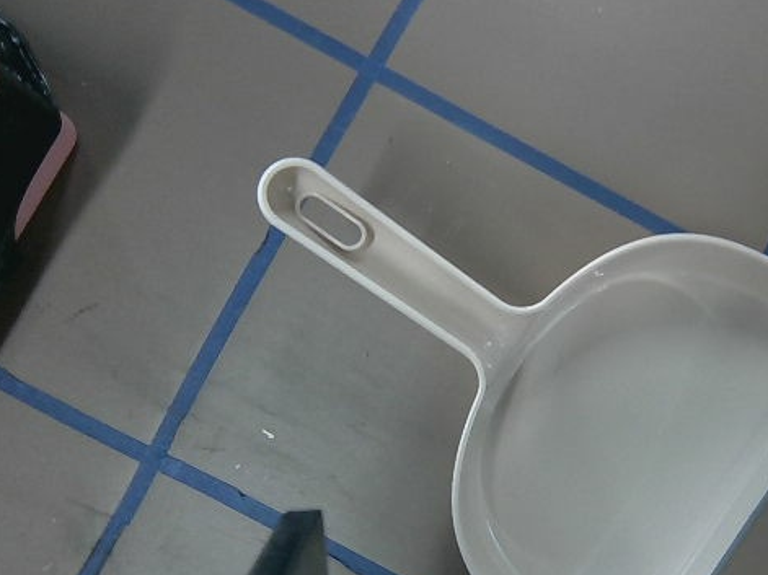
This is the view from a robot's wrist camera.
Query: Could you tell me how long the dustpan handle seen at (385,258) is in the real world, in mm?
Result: 130 mm
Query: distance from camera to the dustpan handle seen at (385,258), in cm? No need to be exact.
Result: 35 cm
